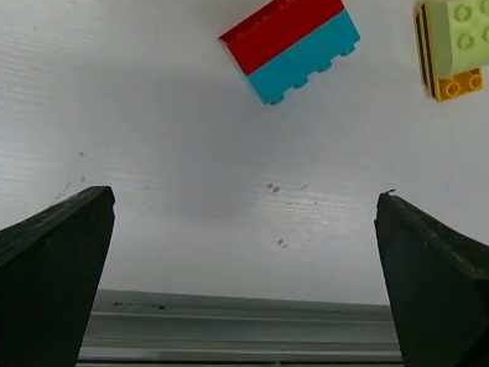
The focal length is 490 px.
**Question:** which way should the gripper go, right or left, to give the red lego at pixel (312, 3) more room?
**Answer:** left

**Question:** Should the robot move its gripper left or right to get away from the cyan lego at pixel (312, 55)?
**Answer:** left

